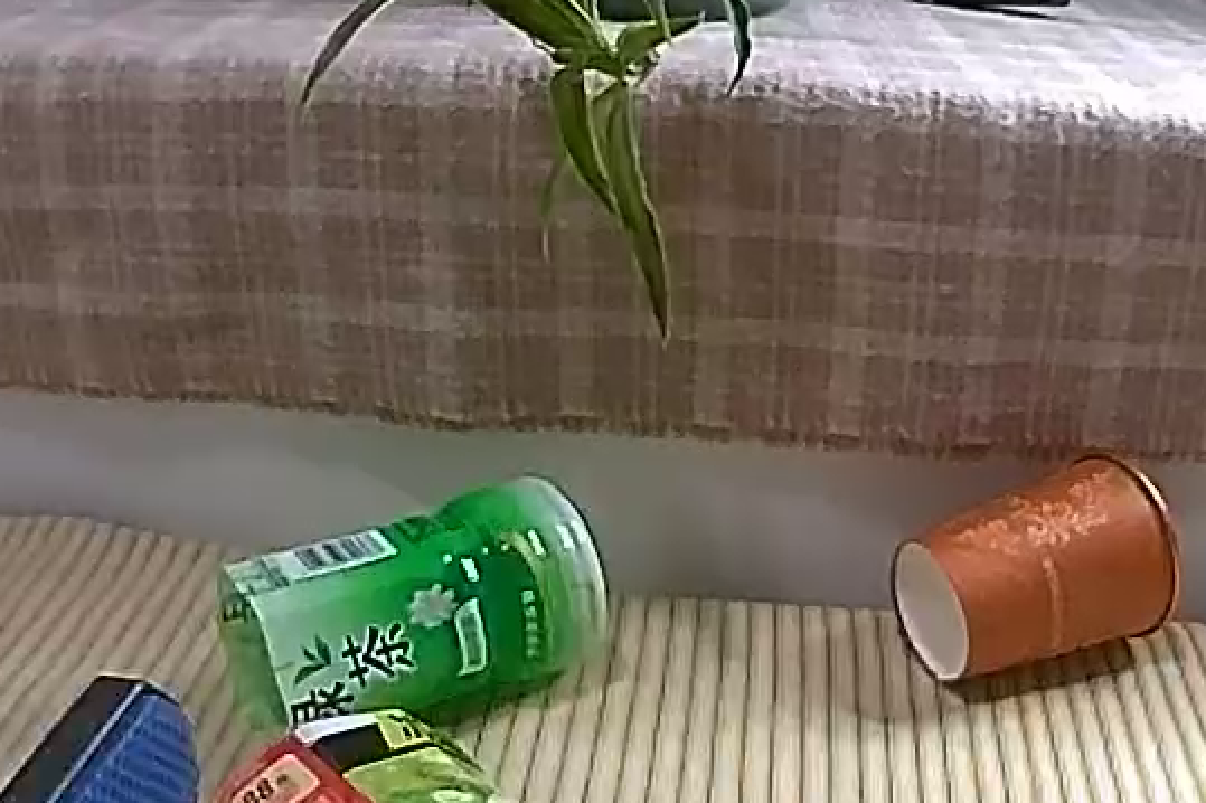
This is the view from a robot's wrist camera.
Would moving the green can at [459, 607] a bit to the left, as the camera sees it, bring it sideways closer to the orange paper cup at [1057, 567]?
no

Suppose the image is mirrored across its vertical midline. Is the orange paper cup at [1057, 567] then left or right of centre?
left

